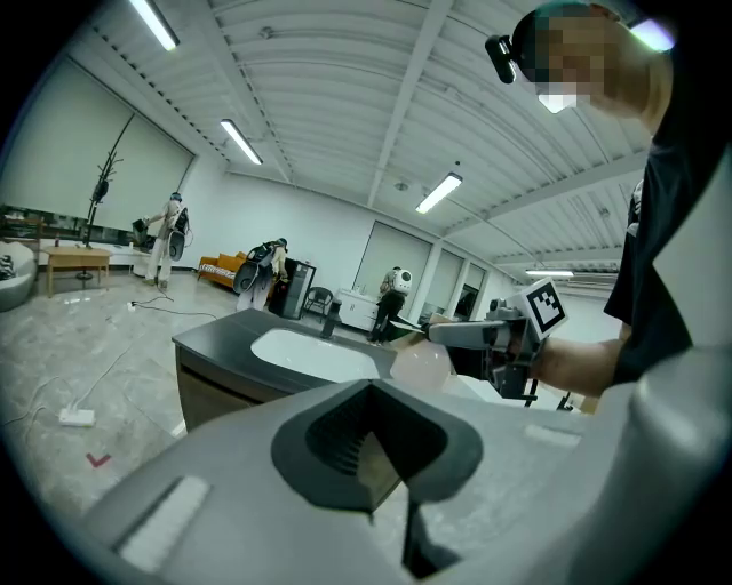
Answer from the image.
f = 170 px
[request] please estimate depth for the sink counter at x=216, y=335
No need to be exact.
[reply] Around 41 cm.
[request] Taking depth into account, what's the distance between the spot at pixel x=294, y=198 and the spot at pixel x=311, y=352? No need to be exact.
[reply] That's roughly 403 cm.
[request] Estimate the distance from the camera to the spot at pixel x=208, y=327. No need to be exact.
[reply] The spot at pixel x=208, y=327 sits about 43 cm away.
